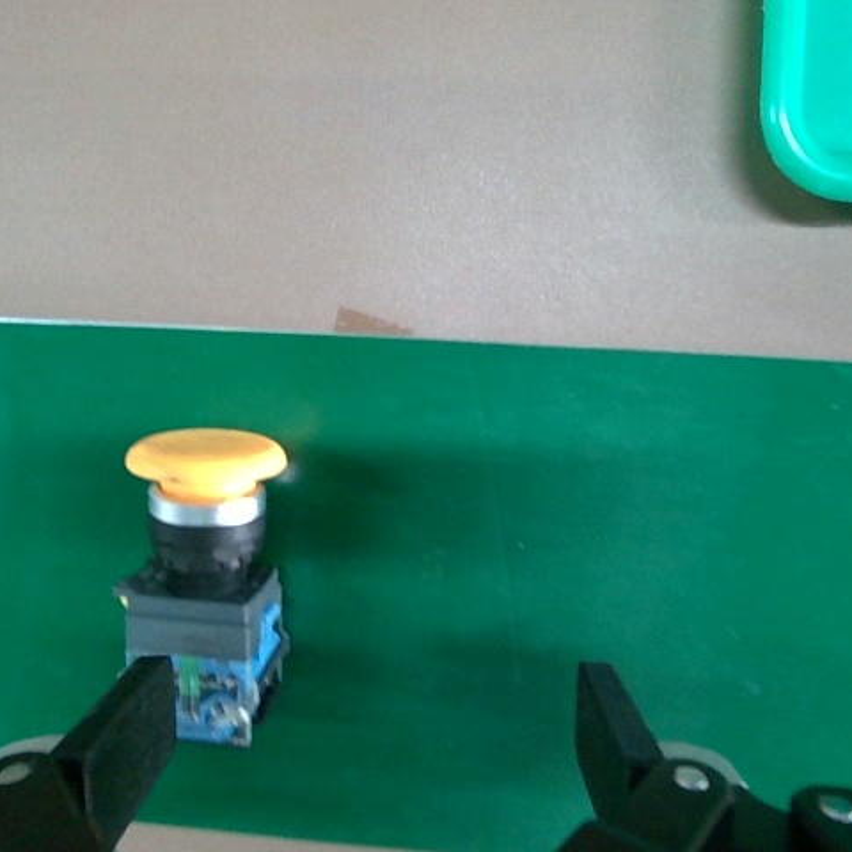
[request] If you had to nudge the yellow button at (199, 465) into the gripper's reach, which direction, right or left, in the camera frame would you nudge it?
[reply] right
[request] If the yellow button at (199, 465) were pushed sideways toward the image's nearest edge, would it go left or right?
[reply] left
